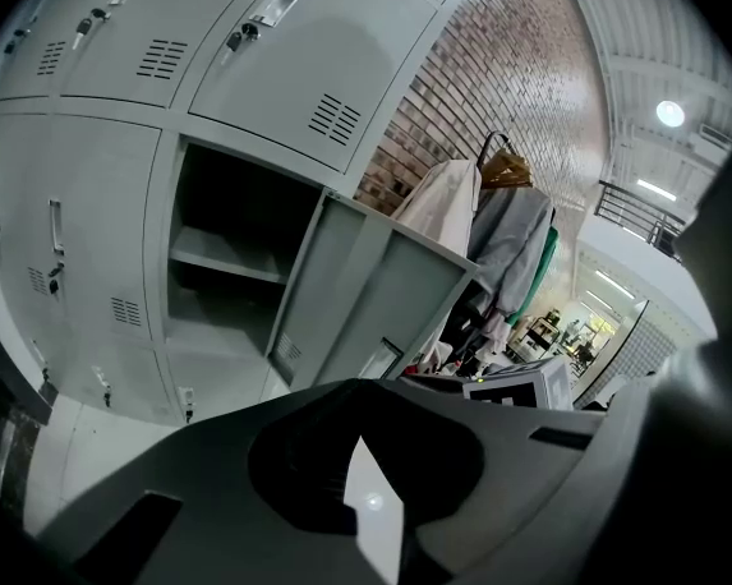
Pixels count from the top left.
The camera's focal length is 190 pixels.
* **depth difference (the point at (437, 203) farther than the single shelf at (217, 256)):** 27.1 cm
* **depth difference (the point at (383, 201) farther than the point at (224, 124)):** 61.1 cm
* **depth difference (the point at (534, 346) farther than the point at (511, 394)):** 275.7 cm
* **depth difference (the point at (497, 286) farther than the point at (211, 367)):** 35.4 cm
